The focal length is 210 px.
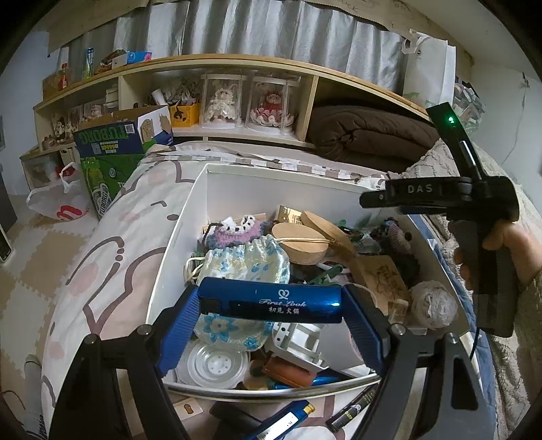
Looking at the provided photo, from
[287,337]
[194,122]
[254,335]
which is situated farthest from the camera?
[194,122]

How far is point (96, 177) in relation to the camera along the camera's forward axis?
48.2 cm

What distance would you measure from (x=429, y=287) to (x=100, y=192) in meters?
0.834

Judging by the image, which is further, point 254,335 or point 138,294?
point 138,294

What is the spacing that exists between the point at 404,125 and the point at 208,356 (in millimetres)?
813

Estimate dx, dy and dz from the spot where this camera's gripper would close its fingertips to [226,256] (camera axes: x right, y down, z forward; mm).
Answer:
(-42, -10, 69)

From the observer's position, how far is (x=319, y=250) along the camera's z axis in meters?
0.216

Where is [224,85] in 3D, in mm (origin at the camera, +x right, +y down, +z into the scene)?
(-161, -531, 606)

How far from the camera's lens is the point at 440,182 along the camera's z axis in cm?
11.8

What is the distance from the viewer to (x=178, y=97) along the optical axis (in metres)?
0.630

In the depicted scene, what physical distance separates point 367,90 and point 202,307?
76.6cm

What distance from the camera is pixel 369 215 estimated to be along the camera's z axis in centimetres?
33.7

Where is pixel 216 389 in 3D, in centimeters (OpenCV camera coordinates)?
(-2.9, 8.7, 8.8)

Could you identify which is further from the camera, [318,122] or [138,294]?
[318,122]

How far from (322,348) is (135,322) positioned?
21.0cm

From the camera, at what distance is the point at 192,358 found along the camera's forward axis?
0.141 meters

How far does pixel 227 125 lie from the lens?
2.278 ft

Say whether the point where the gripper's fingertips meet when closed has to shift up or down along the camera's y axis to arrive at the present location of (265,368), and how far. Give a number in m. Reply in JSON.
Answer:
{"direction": "down", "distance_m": 0.077}

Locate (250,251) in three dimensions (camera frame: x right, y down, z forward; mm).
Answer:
(-18, 19, 202)

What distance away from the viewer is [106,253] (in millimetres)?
250

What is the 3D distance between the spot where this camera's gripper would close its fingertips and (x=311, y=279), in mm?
91

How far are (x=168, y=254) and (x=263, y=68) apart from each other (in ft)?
2.290

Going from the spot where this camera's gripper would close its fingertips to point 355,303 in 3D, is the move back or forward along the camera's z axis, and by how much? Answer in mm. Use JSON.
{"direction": "back", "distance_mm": 39}

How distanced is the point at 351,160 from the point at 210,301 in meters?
0.694

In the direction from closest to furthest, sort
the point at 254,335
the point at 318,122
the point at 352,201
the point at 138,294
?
1. the point at 254,335
2. the point at 138,294
3. the point at 352,201
4. the point at 318,122

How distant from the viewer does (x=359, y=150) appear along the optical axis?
24.18 inches

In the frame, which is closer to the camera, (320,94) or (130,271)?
(130,271)
